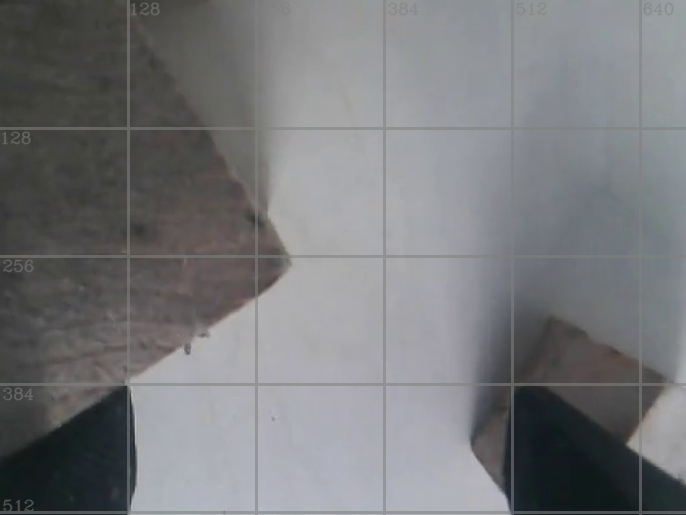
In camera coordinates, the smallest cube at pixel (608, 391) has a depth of 129 mm.
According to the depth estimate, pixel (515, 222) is 147 mm from the camera.
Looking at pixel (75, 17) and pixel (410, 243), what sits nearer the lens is pixel (75, 17).
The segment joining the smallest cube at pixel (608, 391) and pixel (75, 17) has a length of 114 mm.
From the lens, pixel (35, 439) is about 89 mm away.
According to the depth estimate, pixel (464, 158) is 142 mm from the camera.
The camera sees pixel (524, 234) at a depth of 148 mm.
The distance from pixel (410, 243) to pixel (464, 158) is 22 mm.
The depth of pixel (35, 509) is 79 mm.
